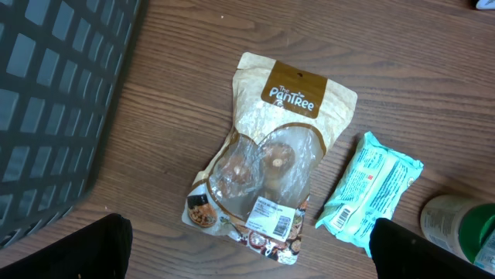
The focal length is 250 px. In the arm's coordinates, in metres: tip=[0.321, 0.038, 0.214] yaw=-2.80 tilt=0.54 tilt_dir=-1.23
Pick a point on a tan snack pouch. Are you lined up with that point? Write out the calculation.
Tan snack pouch: pixel (246, 202)
Where the gripper would land: (247, 183)
Error right in the picture ≈ -0.001 m
Error up in the picture ≈ -0.021 m
Picture right, in the arm's axes = (cos(yaw), sin(yaw)) = (cos(-2.80), sin(-2.80)) = (-0.942, -0.335)
Picture up, in the arm's axes = (-sin(yaw), cos(yaw)) = (0.335, -0.942)
Move = error right · picture right + error up · picture up = -0.001 · (-0.942, -0.335) + (-0.021) · (0.335, -0.942) = (-0.006, 0.020) m
Target = tip + move = (0.321, 0.038) + (-0.006, 0.020) = (0.315, 0.058) m
Distance to move = √((-0.006)² + 0.020²) = 0.021 m
Lined up (within 0.02 m)? 0.021 ≥ 0.02, so no
